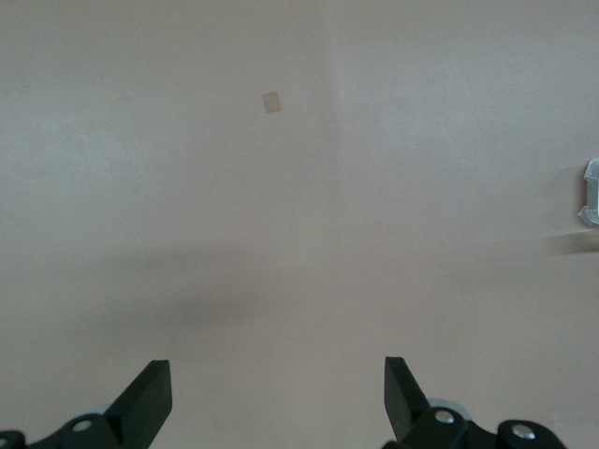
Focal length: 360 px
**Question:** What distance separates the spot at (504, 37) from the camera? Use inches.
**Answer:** The spot at (504, 37) sits about 20.8 inches away.

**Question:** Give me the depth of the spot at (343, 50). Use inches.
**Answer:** It's about 20.9 inches away.

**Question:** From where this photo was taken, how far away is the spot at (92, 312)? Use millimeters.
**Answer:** Estimated at 594 millimeters.

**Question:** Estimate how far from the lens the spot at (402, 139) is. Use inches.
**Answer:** Roughly 21.7 inches from the viewpoint.

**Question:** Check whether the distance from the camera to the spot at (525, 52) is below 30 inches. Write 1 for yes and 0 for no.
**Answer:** 1

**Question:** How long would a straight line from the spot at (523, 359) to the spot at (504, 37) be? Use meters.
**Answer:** approx 0.513 meters

